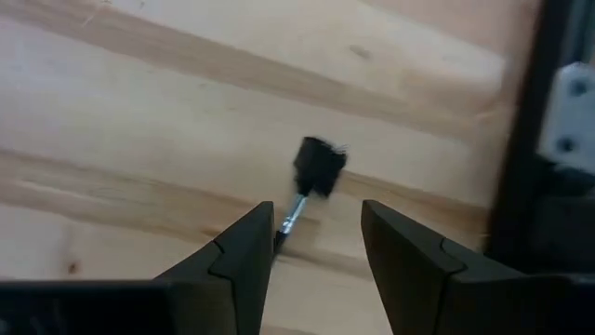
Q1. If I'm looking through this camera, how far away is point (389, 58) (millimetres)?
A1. It's 167 millimetres away.

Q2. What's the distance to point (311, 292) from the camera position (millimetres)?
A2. I'd say 162 millimetres.

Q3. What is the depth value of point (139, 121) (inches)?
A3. 5.9 inches.

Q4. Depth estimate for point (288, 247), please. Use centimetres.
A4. I'd estimate 16.0 centimetres.

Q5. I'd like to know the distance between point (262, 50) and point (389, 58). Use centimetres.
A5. Just about 7.0 centimetres.

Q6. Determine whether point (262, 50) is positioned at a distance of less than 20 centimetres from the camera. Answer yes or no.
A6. yes

